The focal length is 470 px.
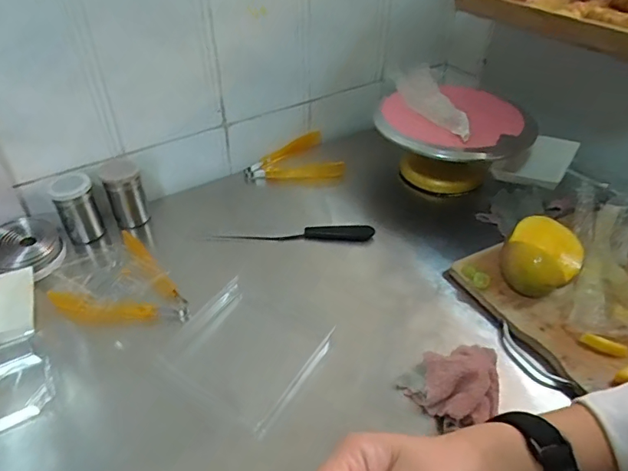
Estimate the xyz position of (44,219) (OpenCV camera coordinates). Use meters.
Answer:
(-0.469, -0.029, 0.794)

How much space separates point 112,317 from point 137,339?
0.049 meters

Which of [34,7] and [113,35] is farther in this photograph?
[113,35]

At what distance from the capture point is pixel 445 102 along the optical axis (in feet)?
2.747

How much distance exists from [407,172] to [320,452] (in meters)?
0.563

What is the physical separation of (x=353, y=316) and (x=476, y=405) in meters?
0.200

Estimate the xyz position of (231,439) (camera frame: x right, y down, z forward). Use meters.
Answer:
(-0.101, 0.251, 0.572)

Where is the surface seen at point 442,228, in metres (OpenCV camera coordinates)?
(0.233, -0.013, 0.867)

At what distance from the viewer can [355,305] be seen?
698 mm

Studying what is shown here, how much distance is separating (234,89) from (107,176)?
291mm

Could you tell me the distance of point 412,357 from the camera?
0.644 m

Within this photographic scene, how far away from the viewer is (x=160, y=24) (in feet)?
2.399

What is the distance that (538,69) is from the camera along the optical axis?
0.860 meters

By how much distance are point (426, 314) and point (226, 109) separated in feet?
1.743

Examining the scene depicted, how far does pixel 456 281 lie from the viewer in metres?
0.741

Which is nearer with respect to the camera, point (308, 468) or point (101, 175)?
point (308, 468)

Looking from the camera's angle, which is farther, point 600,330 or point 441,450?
point 600,330

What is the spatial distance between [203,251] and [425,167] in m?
0.458

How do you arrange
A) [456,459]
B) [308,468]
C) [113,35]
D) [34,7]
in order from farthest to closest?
1. [113,35]
2. [34,7]
3. [308,468]
4. [456,459]

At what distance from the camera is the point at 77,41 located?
68.8 centimetres

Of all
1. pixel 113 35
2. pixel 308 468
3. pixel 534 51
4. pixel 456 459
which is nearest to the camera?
pixel 456 459

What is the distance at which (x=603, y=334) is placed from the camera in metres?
0.640

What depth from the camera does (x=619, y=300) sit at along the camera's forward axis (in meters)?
0.681
